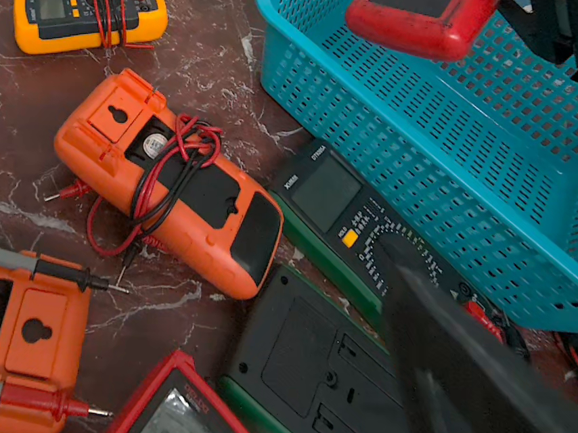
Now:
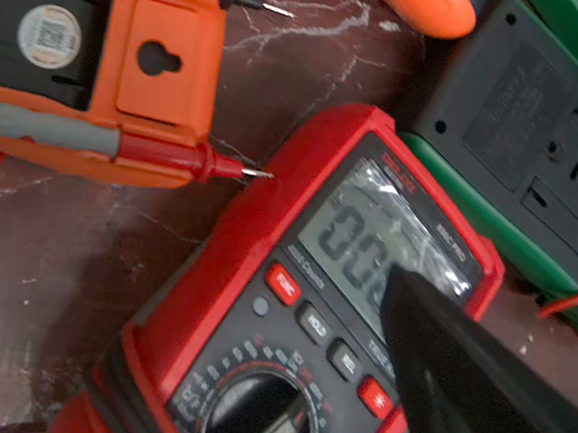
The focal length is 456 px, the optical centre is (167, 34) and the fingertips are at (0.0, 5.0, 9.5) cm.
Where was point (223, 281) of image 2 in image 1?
out of view
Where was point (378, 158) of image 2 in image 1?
[181, 388]
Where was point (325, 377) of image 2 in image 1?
out of view
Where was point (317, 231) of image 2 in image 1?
out of view
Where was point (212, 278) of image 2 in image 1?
out of view
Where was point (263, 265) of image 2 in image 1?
out of view
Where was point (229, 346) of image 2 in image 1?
out of view
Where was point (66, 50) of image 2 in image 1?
out of view
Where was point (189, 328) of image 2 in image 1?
out of view
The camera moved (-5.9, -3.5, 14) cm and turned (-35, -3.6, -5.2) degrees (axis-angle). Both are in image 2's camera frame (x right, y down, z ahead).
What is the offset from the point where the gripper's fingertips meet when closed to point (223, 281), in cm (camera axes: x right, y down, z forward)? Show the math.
Match in image 1: out of view, so can't triangulate
Estimated depth ≈ 14.7 cm
Right of the camera ≈ 1.8 cm
Down from the camera ≈ 7.5 cm
From the fingertips = (right, down, depth) − fingertips = (1.8, 7.5, 14.7) − (0.0, 5.0, 9.5) = (1.8, 2.5, 5.2) cm
Between the fingers? no
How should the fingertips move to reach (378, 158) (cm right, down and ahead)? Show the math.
Match in image 1: (181, 388)
Lens distortion: small
With the camera's turn undone = (181, 388) rotated by (35, 3.6, 5.2) degrees = (190, 58)
Parallax in x = 190 − 378 = -188 px
Pixels from centre = 190 − 167 = 23 px
Depth = (focal length × move right − pixels from centre × move ahead) / parallax = (456 × (-5.9) − 23 × 14) / (-188) = (-2690.4 − 322) / (-188) = -3012.4 / (-188) = 16.0 cm
Right of the camera ≈ 7.4 cm
Down from the camera ≈ 4.1 cm
From the fingertips = (right, down, depth) − fingertips = (7.4, 4.1, 16.0) − (0.0, 5.0, 9.5) = (7.4, -0.9, 6.5) cm
Between the fingers? no
